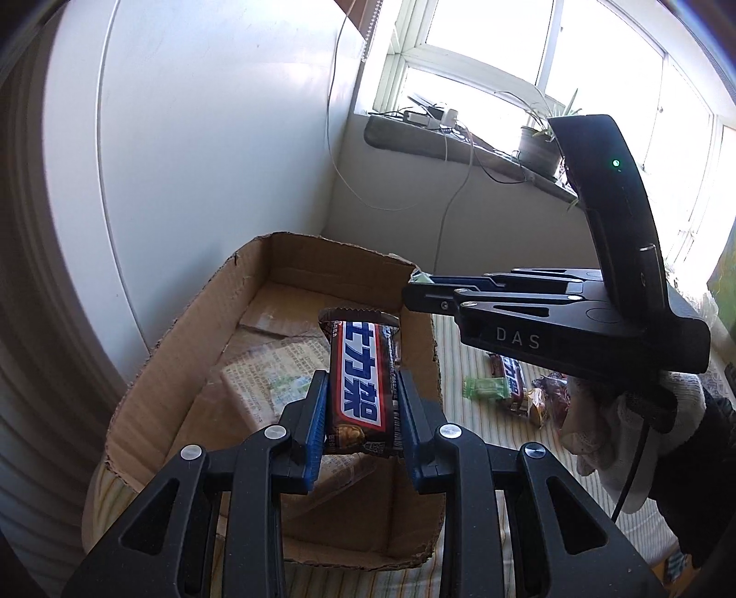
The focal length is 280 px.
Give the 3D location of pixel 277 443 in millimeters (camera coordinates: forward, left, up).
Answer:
(73, 24, -40)

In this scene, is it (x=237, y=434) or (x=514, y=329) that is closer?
(x=514, y=329)

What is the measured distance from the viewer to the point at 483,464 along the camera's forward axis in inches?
2.42

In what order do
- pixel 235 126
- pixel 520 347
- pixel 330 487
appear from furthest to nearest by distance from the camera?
pixel 235 126, pixel 330 487, pixel 520 347

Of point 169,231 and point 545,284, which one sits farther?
point 169,231

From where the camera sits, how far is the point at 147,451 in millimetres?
115

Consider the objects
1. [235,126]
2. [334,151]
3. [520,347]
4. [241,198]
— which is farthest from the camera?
[334,151]

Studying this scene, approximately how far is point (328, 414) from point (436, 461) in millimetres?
45

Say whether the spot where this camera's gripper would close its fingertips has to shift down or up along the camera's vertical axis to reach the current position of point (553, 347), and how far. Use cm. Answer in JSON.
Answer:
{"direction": "up", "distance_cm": 2.0}

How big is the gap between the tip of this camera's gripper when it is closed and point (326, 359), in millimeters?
57

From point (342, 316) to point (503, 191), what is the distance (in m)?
0.65

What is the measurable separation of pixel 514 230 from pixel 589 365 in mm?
686

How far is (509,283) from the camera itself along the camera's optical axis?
161mm

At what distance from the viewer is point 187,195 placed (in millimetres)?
186

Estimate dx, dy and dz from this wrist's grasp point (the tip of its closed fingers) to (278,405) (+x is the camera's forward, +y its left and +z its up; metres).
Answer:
(0.024, 0.049, -0.024)

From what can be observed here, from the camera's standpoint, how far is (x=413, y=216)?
0.68 metres

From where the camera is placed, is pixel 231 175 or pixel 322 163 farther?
pixel 322 163

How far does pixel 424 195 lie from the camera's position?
25.34 inches

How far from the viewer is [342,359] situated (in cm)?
11.6

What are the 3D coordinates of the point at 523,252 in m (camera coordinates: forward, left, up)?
(0.667, -0.437, 0.142)

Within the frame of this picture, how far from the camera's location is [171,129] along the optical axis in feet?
0.44

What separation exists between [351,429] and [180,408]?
137 mm

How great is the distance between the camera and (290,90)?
0.27 metres

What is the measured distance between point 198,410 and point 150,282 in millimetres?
101

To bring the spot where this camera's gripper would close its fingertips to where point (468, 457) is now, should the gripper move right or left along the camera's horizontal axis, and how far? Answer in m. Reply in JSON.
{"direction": "right", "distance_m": 0.030}

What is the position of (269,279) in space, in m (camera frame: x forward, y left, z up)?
(0.299, 0.101, 0.028)

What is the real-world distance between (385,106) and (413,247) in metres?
0.85
